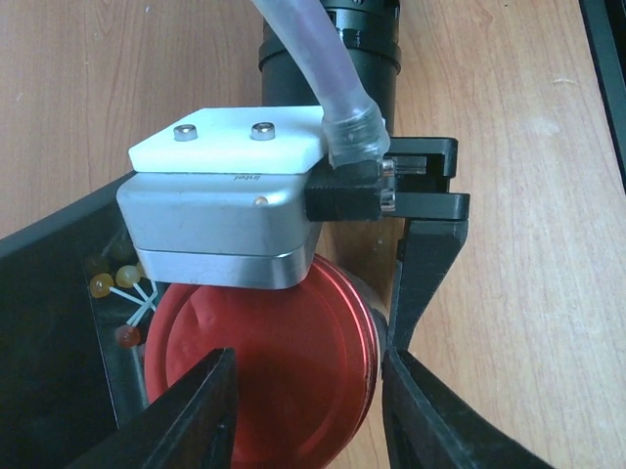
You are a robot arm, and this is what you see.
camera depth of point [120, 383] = 9.3 inches
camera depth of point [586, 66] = 8.1 inches
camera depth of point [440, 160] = 5.2 inches
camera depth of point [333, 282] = 3.8 inches
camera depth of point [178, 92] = 10.6 inches
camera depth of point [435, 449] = 2.5 inches
